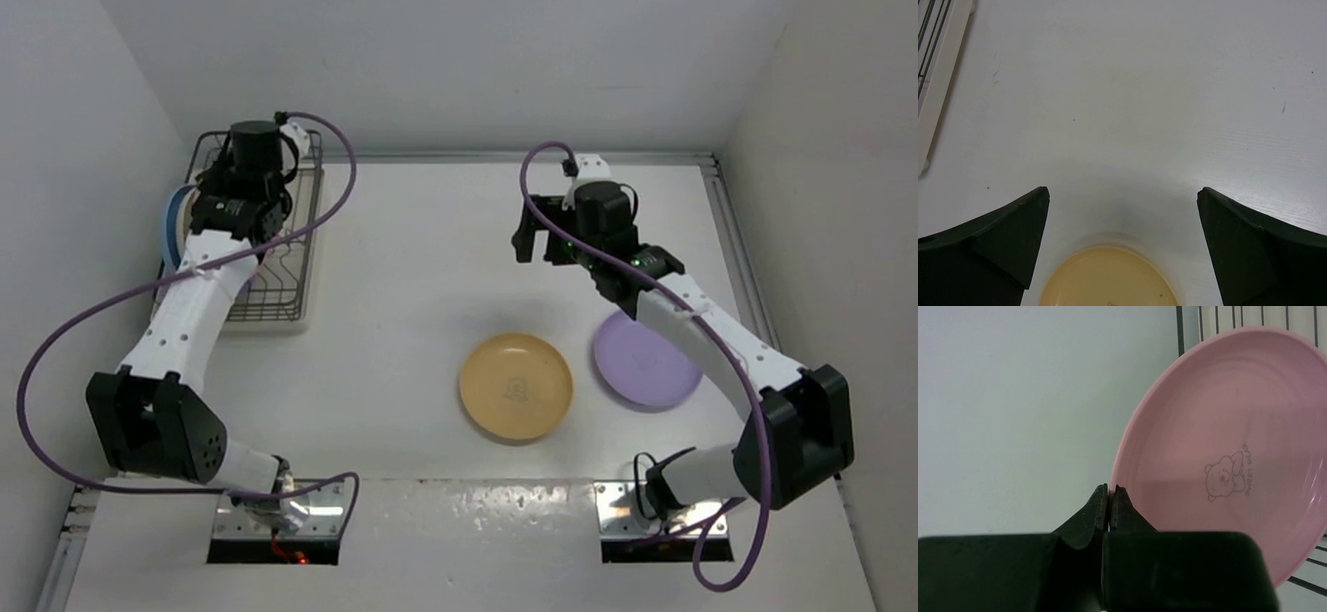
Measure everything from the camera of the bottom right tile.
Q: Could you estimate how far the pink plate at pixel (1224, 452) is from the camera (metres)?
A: 0.167 m.
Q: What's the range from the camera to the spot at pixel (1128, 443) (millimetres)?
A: 136 mm.
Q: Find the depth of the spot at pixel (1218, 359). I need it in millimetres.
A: 143 mm.
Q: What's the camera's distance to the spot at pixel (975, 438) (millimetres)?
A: 346 mm.
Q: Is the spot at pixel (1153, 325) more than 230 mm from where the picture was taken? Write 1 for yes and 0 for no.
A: 1
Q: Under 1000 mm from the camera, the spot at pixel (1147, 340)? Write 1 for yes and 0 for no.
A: 1
